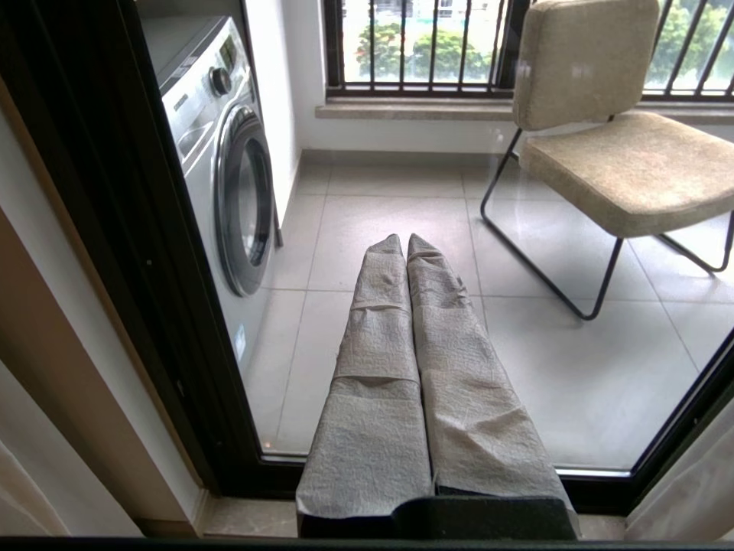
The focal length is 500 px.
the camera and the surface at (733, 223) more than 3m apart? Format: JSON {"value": false}
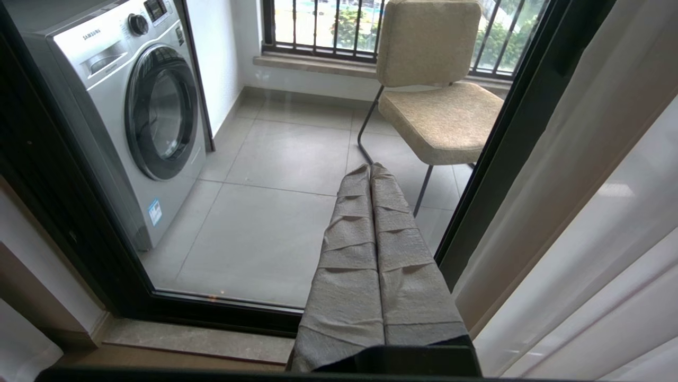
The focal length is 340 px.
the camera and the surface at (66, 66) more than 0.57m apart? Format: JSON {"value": true}
